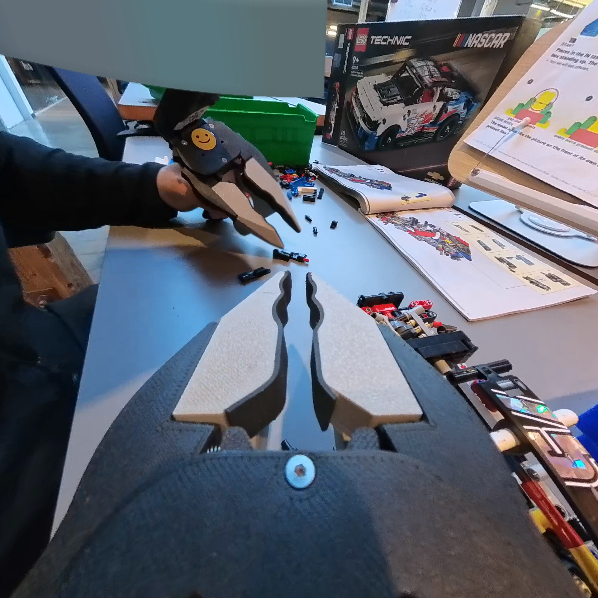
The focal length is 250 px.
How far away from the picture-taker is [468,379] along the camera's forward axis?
0.458 feet

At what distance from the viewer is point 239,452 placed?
53 millimetres

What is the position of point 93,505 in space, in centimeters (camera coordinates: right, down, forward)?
(-4.0, 4.0, 4.8)

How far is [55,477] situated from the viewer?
0.179 meters

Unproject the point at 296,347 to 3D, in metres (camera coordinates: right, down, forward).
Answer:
(-0.002, 0.043, 0.226)

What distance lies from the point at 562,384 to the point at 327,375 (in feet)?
0.878

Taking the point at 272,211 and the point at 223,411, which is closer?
the point at 223,411

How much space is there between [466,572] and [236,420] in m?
0.050

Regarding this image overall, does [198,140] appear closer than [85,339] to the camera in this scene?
Yes

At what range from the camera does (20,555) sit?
0.161m

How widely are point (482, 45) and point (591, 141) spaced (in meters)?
0.261

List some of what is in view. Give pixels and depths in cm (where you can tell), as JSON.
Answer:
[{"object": "chassis", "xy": [430, 333]}, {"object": "green bin", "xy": [265, 126], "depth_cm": 53.5}]

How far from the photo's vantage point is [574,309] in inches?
11.62

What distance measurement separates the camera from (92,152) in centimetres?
277.4

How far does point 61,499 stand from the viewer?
139mm

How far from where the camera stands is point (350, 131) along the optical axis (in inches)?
28.59

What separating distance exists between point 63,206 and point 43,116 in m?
5.480

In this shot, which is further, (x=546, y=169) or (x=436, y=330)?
(x=546, y=169)
